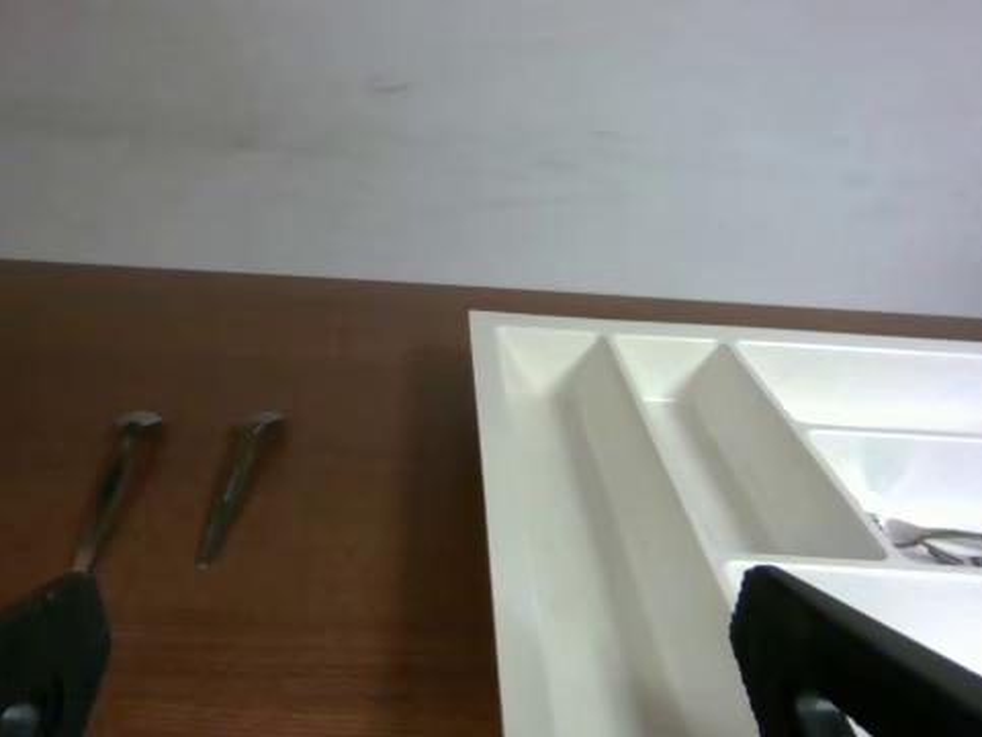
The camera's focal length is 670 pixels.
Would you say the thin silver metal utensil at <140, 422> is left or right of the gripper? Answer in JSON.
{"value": "left"}
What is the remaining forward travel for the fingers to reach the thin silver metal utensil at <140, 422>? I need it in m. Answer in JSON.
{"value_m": 0.281}
